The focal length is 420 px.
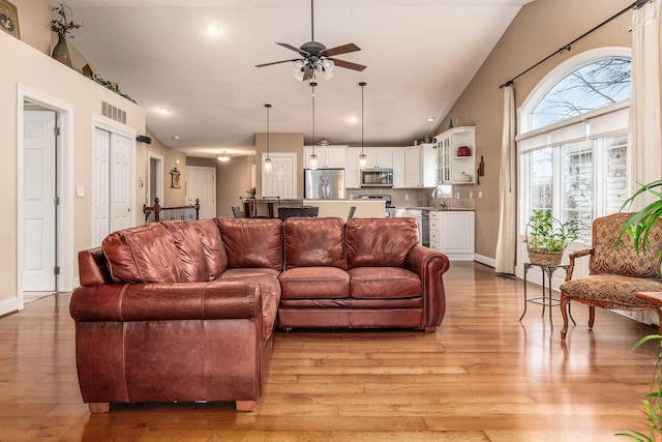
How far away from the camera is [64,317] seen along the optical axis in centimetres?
375

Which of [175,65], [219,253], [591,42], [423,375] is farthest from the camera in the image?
[175,65]

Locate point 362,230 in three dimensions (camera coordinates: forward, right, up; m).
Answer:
(3.89, 0.30, -0.09)

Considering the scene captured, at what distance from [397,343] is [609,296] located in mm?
1537

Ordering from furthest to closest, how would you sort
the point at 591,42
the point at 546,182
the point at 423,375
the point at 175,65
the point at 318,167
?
1. the point at 318,167
2. the point at 175,65
3. the point at 546,182
4. the point at 591,42
5. the point at 423,375

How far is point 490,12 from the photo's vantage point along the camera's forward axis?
5758 mm

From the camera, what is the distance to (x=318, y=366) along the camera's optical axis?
2.62m

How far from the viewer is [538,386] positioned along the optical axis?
2328 mm

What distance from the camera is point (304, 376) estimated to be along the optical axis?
2469 millimetres

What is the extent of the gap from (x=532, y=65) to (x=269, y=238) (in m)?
4.17

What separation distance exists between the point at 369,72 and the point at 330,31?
52.0 inches

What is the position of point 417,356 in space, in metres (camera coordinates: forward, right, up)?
(2.80, 0.58, -0.91)

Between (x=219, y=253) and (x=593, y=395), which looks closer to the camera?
(x=593, y=395)

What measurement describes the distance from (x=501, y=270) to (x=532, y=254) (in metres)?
2.60

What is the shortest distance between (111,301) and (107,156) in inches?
177

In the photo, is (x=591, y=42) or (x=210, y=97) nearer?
(x=591, y=42)

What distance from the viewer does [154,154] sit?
10.2 meters

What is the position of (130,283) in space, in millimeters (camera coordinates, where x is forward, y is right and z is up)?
(2057, -991, -307)

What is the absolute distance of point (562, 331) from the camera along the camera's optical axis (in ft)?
10.5

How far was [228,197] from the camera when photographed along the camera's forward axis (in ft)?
42.7

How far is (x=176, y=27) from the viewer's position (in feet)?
19.4

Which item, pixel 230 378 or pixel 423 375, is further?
pixel 423 375

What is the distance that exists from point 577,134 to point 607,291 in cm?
230
